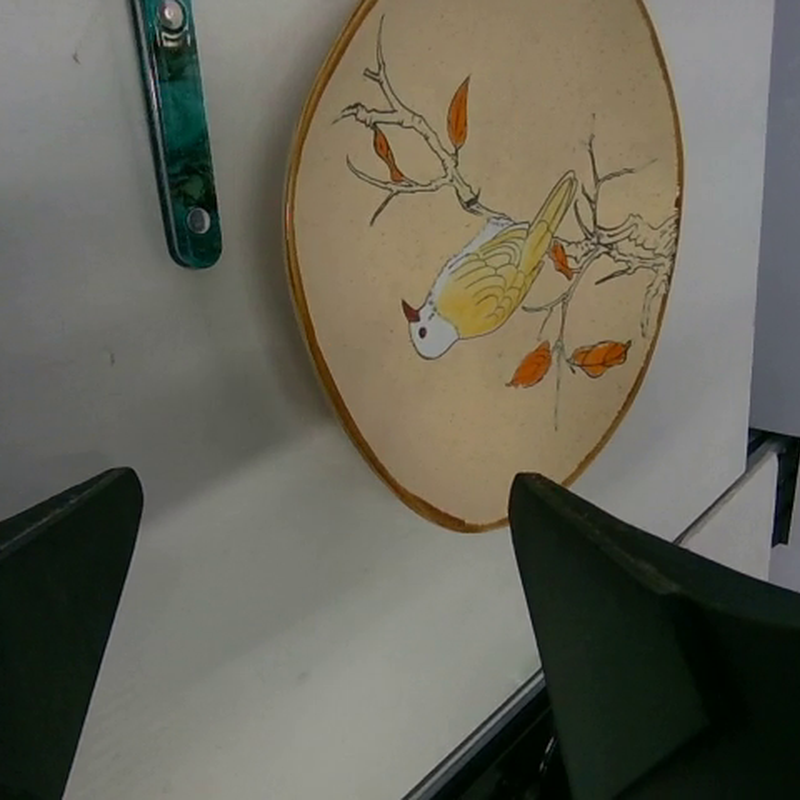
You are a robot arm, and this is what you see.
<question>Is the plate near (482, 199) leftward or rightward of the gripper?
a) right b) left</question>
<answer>a) right</answer>
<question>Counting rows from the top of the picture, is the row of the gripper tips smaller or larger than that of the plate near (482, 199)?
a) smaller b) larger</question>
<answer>b) larger</answer>
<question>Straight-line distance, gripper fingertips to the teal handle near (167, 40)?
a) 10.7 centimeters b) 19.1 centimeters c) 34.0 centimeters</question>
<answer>a) 10.7 centimeters</answer>
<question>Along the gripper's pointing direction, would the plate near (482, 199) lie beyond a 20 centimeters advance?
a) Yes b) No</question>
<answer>b) No</answer>
